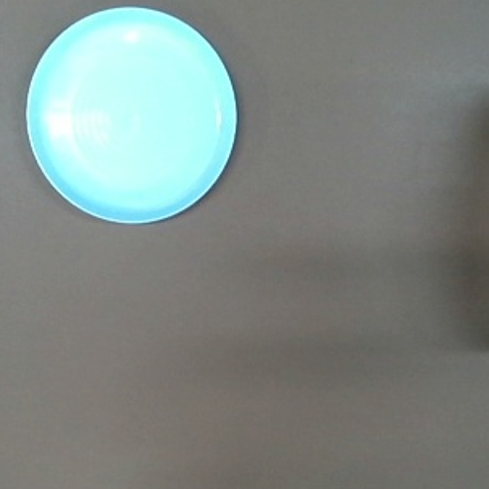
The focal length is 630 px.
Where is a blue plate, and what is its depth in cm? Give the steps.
Position in the image: (133, 117)
Edge pixels: (132, 7), (132, 223)
Apparent size = 223 − 7 = 216 px
Physical size ≈ 18.7 cm
Depth = focal length × physical size ÷ apparent size = 630 × 18.7 ÷ 216 = 54.5 cm
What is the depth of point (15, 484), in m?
0.631
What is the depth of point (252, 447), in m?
0.634
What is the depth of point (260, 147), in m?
0.580
